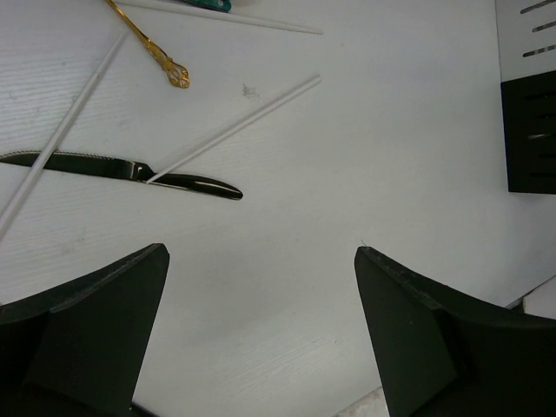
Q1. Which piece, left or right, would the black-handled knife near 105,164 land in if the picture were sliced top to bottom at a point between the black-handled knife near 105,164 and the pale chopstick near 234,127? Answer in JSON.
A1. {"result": "left"}

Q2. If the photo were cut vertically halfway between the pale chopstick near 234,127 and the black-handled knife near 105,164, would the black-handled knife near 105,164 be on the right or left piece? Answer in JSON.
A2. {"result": "left"}

